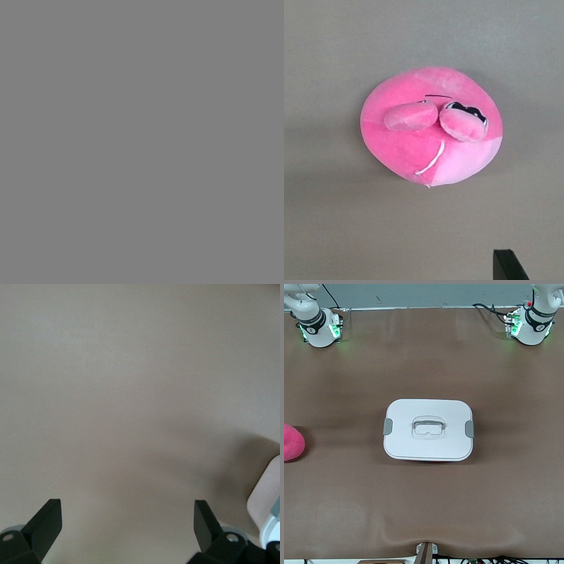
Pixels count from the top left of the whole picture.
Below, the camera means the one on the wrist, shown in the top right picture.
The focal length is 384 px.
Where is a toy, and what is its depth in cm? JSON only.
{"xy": [430, 124], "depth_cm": 42.2}
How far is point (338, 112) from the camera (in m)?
0.588
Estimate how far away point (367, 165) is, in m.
0.597
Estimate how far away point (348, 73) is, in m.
0.580
